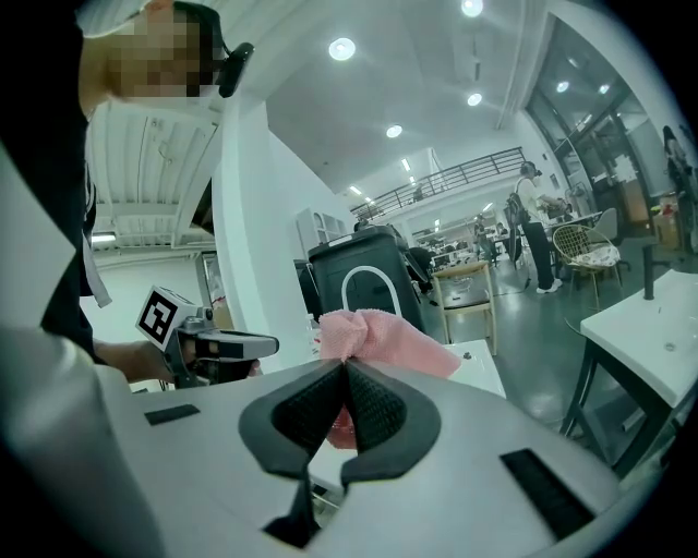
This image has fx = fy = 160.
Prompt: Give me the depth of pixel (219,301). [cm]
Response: 164.5

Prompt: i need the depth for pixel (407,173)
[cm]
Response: 535.3

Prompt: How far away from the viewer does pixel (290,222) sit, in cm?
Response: 216.5

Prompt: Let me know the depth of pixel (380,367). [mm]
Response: 90

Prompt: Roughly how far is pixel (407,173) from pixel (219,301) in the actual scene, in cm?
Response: 668.0

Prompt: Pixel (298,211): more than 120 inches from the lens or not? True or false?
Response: False

